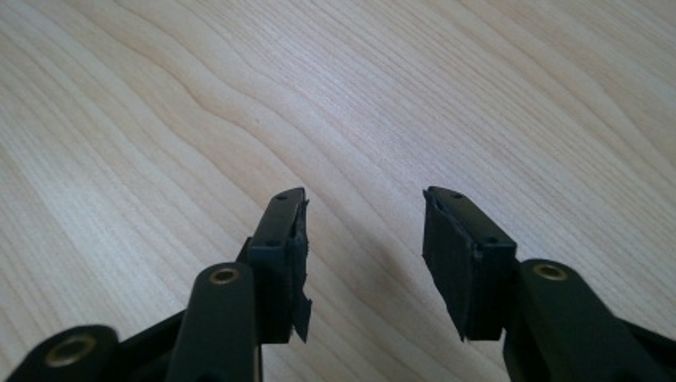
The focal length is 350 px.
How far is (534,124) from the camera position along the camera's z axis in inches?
5.64

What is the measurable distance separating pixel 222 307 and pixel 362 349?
75 millimetres

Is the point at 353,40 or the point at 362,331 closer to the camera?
the point at 362,331

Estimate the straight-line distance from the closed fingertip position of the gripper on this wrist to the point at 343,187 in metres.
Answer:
0.025

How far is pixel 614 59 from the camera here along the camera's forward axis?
0.502ft

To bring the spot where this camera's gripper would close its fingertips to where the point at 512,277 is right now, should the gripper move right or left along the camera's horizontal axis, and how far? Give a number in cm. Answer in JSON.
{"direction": "right", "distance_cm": 2.6}

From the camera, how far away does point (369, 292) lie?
123mm

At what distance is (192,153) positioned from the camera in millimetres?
138

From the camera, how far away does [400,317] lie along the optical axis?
0.121 m

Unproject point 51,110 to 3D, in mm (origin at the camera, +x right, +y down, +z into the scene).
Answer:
(-118, -33, 143)

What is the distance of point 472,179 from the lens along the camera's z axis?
136mm

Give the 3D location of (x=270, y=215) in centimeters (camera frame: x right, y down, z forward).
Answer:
(-1.6, 0.6, 8.2)

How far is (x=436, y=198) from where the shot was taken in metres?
0.089

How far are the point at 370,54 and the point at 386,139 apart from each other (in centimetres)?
4.1

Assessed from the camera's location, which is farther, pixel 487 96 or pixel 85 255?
pixel 487 96

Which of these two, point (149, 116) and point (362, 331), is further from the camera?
point (149, 116)

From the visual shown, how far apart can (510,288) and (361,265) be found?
63 millimetres

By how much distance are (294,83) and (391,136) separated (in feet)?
0.155

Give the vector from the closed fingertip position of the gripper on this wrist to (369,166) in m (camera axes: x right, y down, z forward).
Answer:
(0.004, -0.016, 0.025)

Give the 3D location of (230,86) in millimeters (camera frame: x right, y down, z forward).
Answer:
(-46, -44, 147)

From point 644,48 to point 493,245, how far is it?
0.158 metres

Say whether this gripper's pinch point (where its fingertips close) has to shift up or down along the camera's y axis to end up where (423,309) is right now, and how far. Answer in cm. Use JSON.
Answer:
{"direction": "down", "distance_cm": 3.5}

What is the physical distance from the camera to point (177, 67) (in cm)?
15.0

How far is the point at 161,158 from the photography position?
0.450 ft
